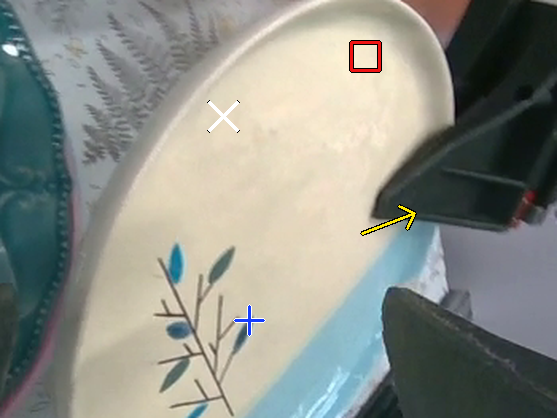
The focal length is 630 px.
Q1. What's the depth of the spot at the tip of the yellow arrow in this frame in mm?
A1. 276mm

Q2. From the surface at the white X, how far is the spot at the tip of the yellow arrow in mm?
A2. 132mm

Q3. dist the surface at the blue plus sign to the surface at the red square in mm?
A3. 97mm

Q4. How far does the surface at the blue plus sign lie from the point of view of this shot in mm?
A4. 215mm

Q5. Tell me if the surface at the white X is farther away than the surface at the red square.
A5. No

